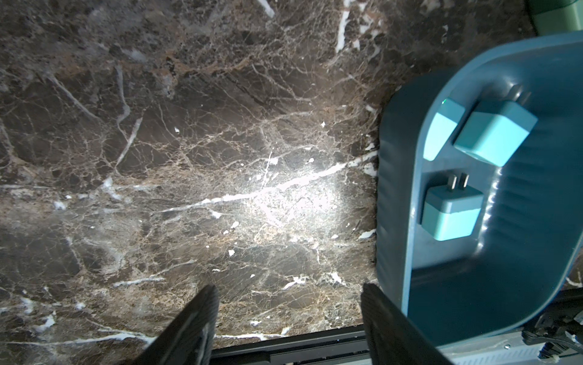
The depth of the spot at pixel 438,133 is 162 millimetres.
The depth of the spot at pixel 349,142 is 185 millimetres.
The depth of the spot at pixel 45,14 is 128 millimetres.
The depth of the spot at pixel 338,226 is 214 millimetres.
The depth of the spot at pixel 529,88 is 177 millimetres.
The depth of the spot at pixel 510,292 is 216 millimetres.
